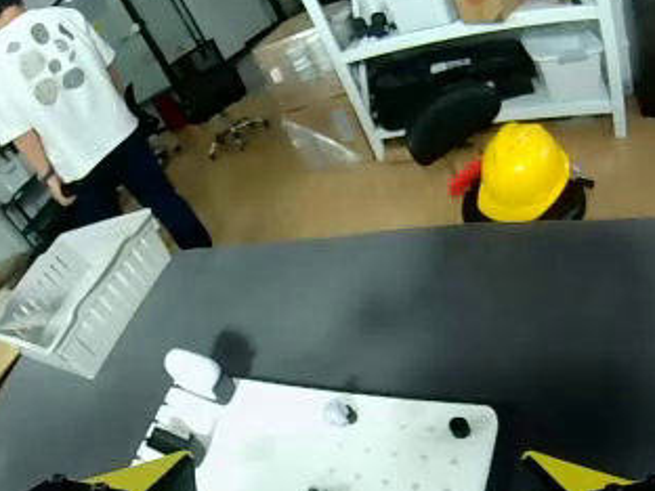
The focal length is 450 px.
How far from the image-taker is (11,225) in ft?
10.45

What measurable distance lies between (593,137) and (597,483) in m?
1.92

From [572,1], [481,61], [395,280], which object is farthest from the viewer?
[481,61]

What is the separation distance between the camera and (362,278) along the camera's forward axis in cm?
40.9

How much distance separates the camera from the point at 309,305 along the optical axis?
1.357 feet

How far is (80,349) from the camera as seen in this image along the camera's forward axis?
0.48 meters

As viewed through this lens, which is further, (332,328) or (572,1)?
(572,1)

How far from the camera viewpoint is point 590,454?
0.20m

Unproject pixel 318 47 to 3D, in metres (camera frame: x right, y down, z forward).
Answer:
(-0.059, -0.897, 1.865)

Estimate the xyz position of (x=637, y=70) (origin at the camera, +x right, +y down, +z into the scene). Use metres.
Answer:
(1.288, -0.818, 1.471)

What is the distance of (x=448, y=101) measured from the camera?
1069 millimetres

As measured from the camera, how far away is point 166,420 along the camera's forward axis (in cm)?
37.2

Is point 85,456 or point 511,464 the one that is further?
point 85,456

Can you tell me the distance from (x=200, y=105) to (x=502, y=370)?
3.21 m

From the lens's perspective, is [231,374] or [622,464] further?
[231,374]

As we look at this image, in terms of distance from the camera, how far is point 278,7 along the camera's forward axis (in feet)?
11.74

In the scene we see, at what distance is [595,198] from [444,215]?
22.60 inches

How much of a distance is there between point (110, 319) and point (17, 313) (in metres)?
0.31

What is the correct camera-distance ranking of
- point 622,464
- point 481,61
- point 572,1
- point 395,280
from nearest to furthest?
point 622,464 < point 395,280 < point 572,1 < point 481,61

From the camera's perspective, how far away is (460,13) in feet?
4.87

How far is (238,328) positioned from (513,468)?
0.30 metres

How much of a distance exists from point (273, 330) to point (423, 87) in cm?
175.6

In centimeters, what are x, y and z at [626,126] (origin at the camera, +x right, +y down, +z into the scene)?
(126.2, -56.4, 156.4)
